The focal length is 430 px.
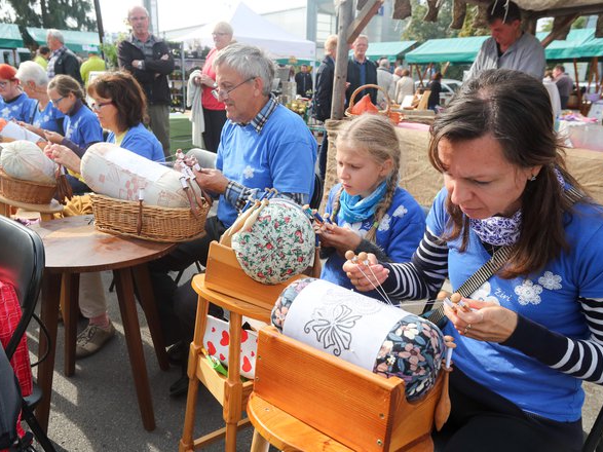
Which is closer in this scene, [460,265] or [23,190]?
[460,265]

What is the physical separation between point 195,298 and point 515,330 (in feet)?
4.66

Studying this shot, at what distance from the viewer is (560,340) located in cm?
107

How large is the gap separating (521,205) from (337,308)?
57cm

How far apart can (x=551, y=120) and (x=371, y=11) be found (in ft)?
12.2

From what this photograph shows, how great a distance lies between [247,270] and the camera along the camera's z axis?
1.38m

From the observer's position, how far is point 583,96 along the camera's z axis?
1235 centimetres

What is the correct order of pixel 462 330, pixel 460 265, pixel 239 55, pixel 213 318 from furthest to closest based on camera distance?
pixel 239 55 > pixel 213 318 > pixel 460 265 > pixel 462 330

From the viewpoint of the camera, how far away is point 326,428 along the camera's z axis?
1.07 meters

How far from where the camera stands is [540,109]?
3.44ft

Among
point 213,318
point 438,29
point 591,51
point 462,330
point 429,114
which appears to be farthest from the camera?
point 438,29

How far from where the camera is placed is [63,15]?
1242 inches

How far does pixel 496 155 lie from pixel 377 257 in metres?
0.72

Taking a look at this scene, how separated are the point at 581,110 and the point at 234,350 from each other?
37.3 ft

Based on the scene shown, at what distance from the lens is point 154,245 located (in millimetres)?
1967

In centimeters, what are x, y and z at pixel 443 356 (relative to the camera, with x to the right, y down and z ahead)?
(34, 31, 103)

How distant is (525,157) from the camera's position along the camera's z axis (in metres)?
1.05

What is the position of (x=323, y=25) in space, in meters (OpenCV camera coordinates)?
(2.80, -26.13, 56.60)

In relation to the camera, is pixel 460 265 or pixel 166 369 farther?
pixel 166 369

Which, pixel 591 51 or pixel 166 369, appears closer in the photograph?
pixel 166 369

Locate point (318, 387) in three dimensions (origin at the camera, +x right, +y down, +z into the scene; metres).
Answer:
(0.04, 0.39, 1.05)

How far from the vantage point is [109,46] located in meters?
9.59

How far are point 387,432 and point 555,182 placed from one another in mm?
750
